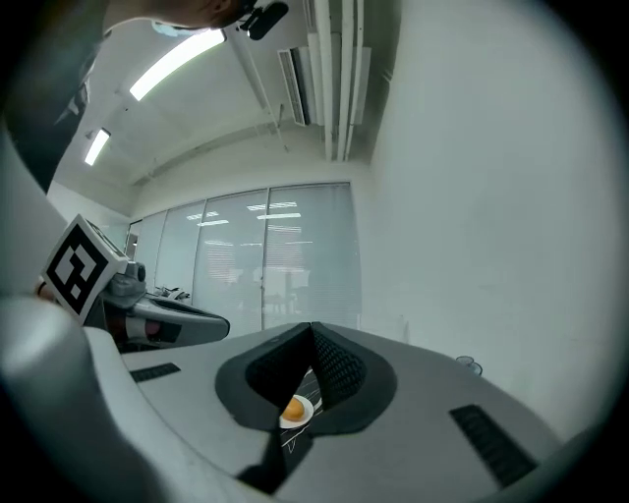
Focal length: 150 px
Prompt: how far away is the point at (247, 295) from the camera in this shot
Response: 1.613 meters

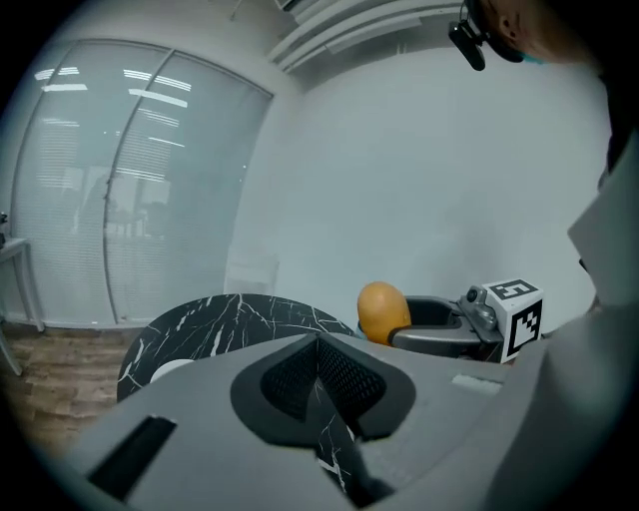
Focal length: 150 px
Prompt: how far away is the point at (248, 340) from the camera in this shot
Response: 0.435 meters

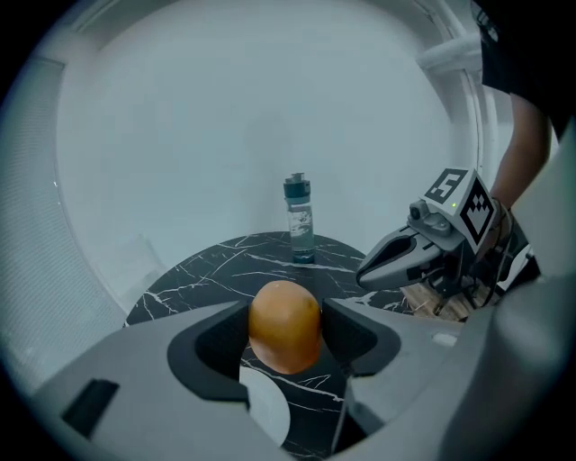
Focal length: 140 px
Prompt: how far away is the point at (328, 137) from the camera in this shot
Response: 0.585 meters

